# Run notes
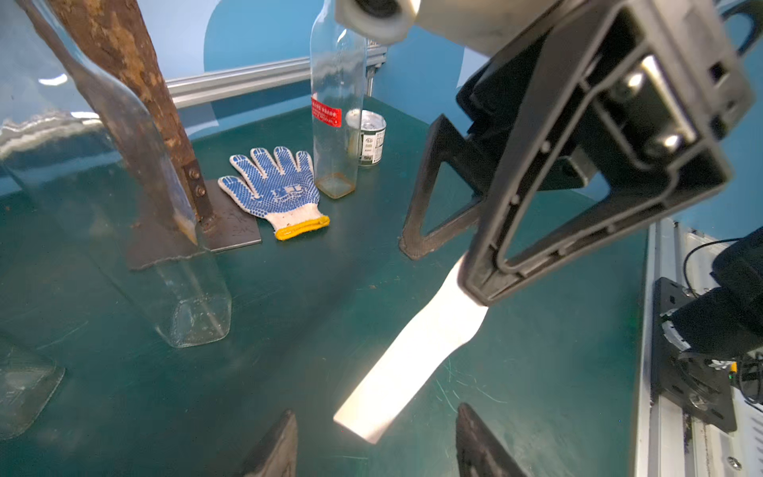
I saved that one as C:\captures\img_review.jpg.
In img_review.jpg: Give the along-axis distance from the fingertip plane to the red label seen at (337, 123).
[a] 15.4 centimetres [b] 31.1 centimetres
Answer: [b] 31.1 centimetres
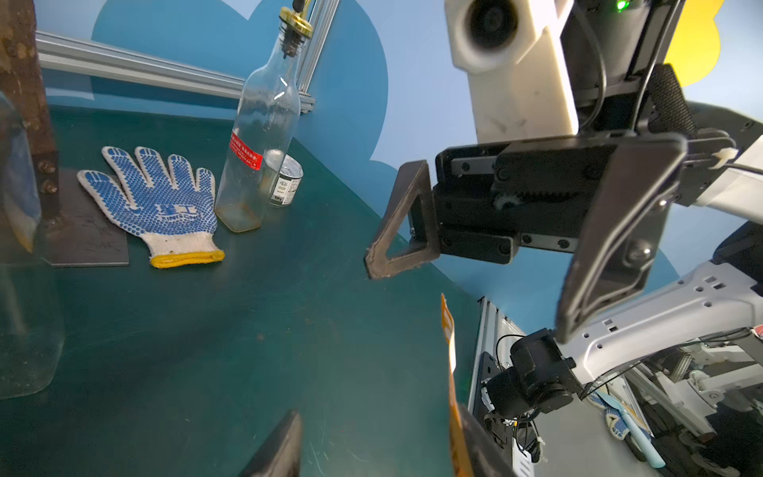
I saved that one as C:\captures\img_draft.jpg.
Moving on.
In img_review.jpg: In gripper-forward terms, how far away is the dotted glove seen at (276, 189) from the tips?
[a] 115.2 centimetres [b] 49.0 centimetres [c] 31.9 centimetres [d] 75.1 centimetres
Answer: [c] 31.9 centimetres
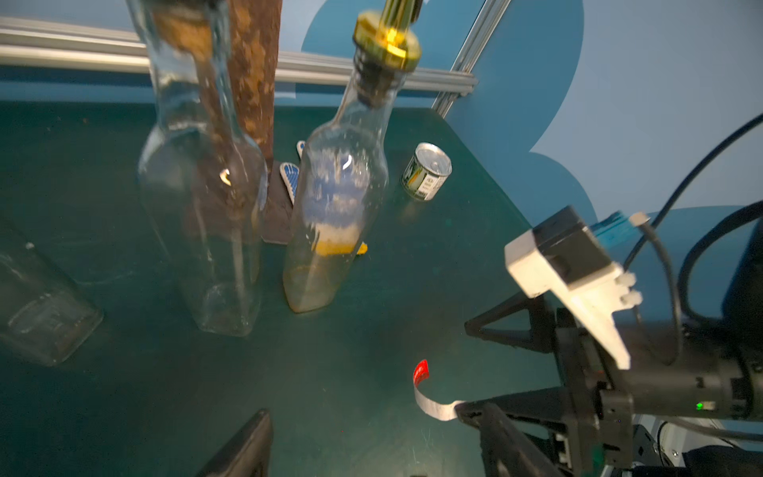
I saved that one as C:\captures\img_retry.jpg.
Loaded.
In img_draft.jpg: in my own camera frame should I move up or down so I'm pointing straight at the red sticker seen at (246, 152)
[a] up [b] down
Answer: [a] up
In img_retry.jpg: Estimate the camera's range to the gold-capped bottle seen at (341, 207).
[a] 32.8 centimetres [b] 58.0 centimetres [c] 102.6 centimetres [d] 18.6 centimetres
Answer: [d] 18.6 centimetres
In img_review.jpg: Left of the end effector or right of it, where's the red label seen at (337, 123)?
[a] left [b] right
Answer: [a] left
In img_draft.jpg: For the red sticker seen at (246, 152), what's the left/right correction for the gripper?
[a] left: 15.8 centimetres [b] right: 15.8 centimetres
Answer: [a] left: 15.8 centimetres
